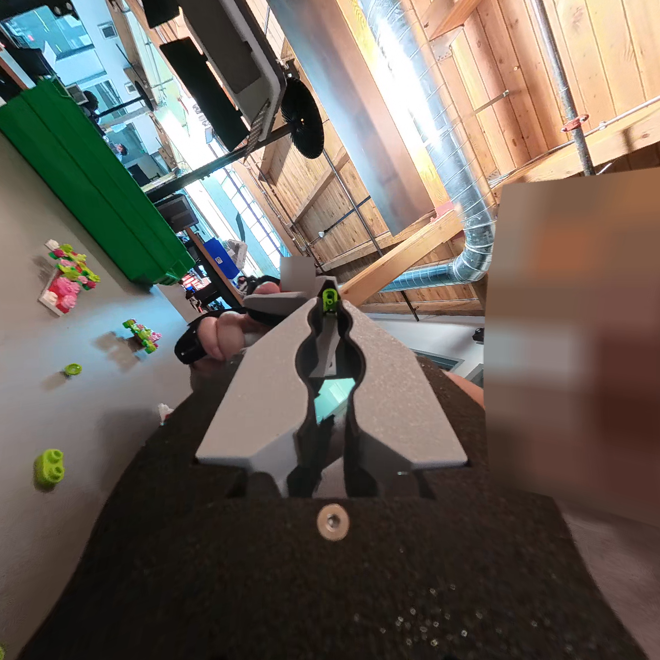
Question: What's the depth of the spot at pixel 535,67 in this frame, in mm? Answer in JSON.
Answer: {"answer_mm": 1884}

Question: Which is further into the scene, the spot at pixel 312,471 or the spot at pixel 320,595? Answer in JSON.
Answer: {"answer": "spot at pixel 312,471"}

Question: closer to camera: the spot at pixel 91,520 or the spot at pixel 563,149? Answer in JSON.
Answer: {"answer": "spot at pixel 91,520"}

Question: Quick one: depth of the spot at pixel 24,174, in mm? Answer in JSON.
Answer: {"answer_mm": 351}

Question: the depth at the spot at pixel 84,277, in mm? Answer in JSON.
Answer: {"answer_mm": 245}

